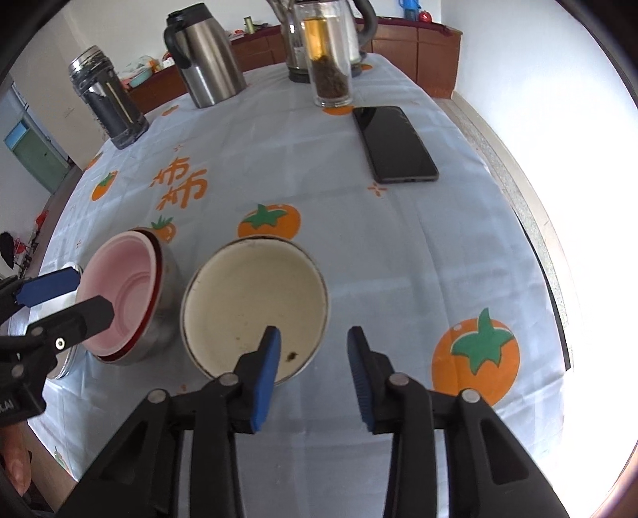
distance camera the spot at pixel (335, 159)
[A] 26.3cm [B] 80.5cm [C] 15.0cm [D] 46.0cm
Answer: [A]
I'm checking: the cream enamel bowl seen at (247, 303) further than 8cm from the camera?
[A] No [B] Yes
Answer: [B]
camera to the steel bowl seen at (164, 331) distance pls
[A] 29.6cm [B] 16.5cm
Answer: [B]
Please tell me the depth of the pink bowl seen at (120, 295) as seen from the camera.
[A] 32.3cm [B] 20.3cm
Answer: [B]
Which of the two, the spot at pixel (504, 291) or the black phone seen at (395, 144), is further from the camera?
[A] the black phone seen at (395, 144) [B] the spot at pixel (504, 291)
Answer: [A]
